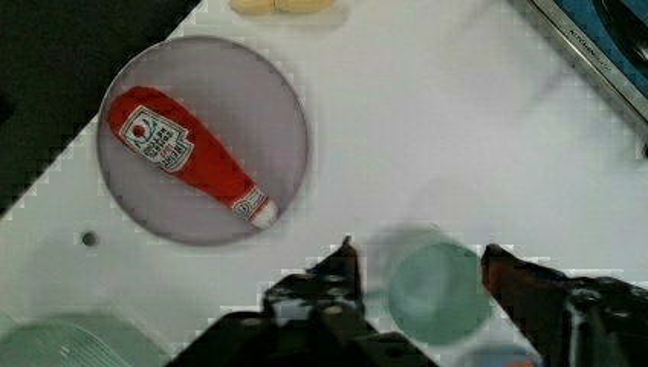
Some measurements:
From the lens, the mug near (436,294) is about 0.585 m away.
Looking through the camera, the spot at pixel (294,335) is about 0.108 m away.
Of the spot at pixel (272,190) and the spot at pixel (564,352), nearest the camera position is the spot at pixel (564,352).
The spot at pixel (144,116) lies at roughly 0.527 m from the camera.
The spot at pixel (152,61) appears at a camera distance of 0.560 m.
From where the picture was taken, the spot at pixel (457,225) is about 0.588 m away.
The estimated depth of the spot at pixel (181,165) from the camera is 0.533 m.
